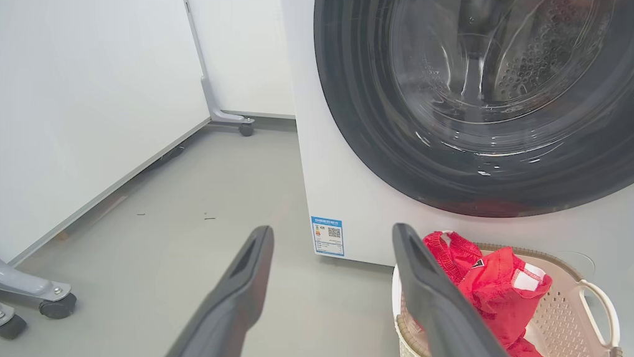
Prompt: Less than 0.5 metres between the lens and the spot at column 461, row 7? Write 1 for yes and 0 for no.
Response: 1

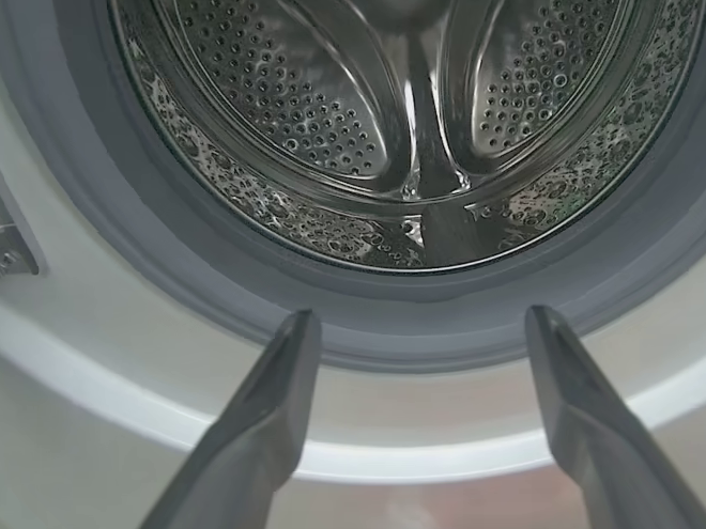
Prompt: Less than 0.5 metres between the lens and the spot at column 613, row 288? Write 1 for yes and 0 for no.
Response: 1

